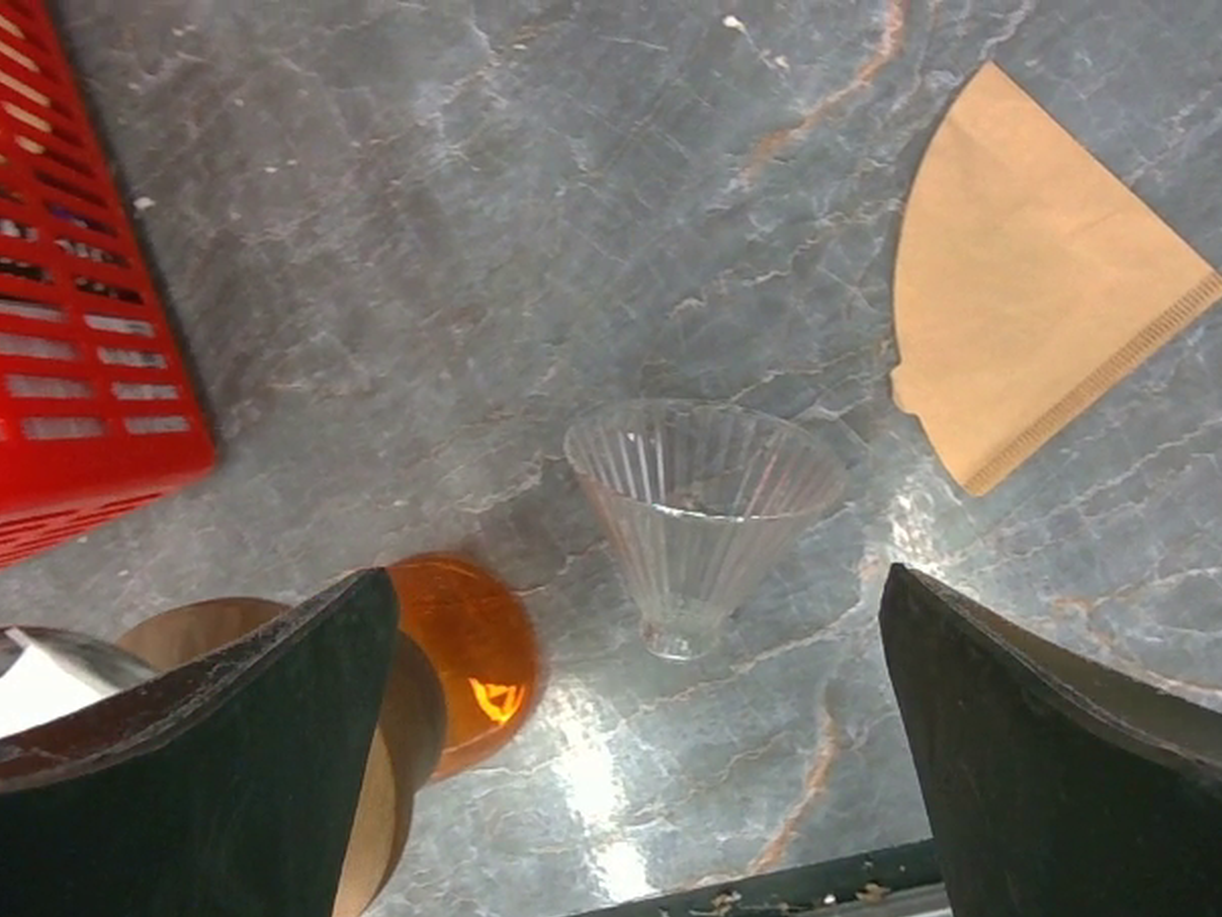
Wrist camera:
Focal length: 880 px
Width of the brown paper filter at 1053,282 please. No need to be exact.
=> Maybe 11 cm.
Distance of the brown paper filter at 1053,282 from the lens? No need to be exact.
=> Maybe 31 cm.
